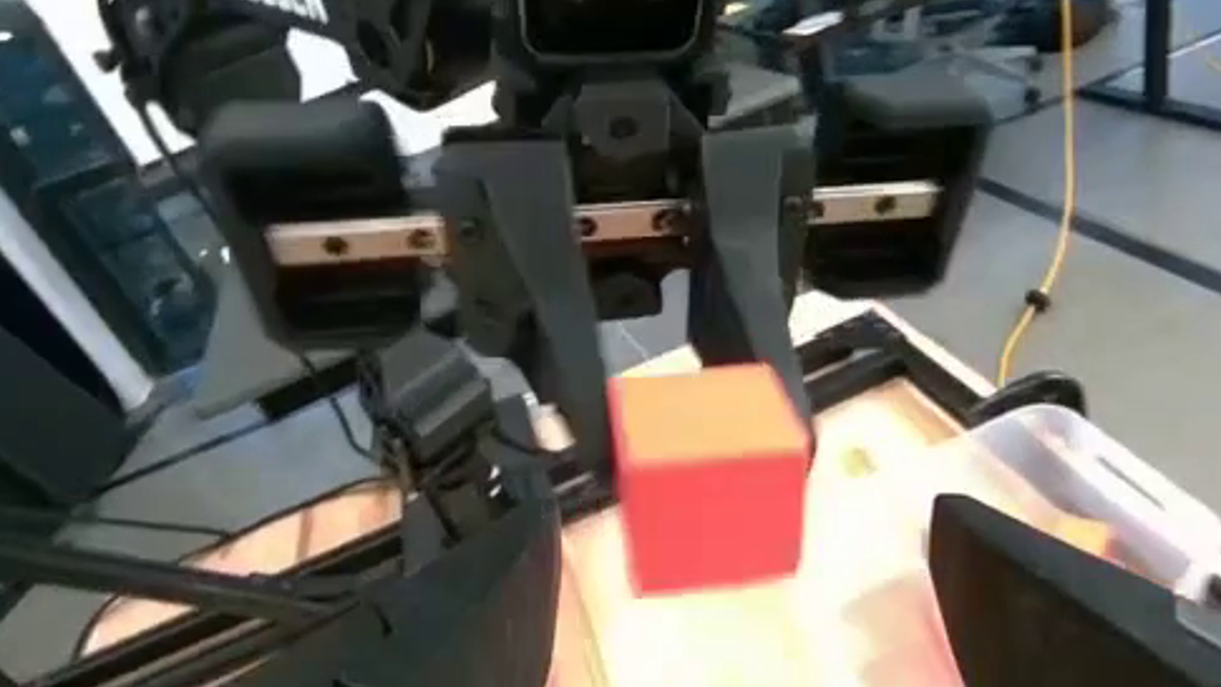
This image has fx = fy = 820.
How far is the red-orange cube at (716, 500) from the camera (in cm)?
14.6
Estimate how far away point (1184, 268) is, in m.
2.280
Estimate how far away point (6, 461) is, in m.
2.501
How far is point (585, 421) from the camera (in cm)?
16.2
